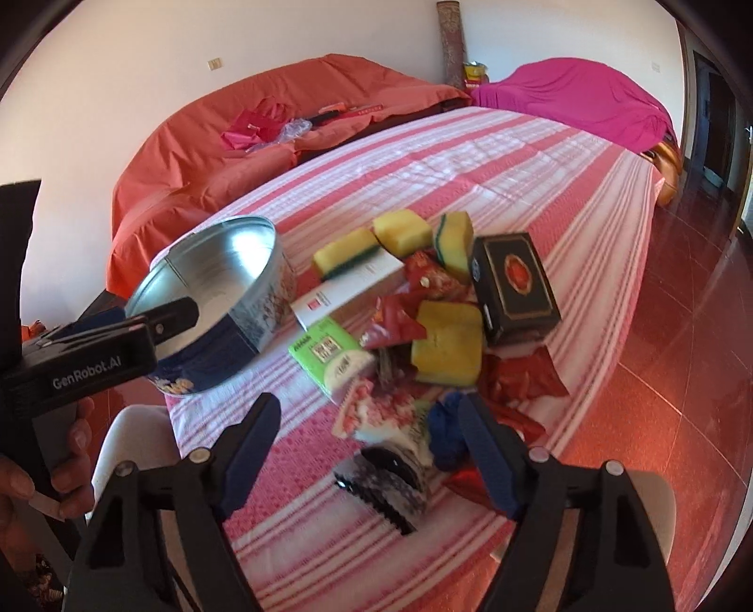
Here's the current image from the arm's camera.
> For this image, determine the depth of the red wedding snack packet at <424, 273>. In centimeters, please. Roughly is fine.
27 centimeters.
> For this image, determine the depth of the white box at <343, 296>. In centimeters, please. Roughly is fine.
28 centimeters.
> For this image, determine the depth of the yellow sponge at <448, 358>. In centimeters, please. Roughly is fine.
21 centimeters.
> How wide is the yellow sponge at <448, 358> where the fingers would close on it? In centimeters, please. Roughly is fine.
5 centimeters.
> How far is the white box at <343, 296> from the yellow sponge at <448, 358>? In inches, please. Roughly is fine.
5 inches.
